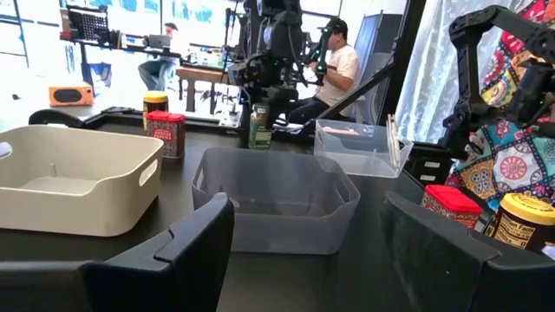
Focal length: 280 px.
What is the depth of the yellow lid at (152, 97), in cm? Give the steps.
Physical span ≈ 5.0 cm
Opposite edges: (144, 97), (167, 97)
Span in pixels = 167 - 144 = 23 px
Depth = focal length * physical span / span in pixels = 280 * 5.0 / 23 = 60.9 cm
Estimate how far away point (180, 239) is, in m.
0.068
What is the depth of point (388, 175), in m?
0.699
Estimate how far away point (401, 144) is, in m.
0.702
